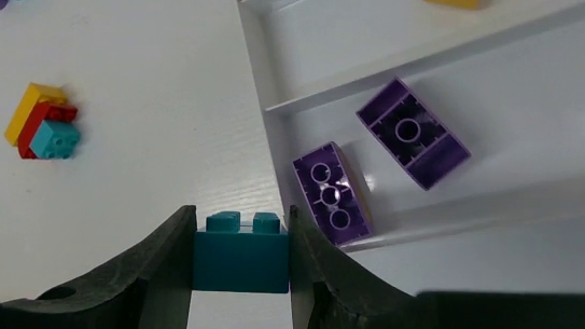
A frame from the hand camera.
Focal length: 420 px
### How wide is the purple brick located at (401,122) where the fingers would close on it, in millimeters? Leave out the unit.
30

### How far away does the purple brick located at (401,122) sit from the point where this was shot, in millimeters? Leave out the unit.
233

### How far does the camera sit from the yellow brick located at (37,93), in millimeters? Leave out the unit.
393

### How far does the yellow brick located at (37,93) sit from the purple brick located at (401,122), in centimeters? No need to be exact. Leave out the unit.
33

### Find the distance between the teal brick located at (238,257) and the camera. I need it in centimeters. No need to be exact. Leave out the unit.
14

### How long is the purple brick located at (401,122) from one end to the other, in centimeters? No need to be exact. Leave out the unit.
6

